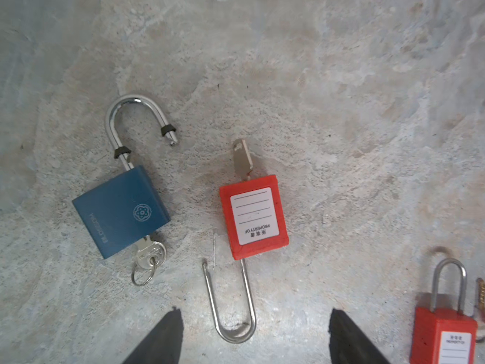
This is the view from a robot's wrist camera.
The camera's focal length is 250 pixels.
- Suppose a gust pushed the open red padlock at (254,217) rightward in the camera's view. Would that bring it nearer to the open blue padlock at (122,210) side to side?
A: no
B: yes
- A: no
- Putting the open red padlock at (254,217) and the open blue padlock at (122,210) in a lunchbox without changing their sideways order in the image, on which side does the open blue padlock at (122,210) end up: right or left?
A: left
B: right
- A: left
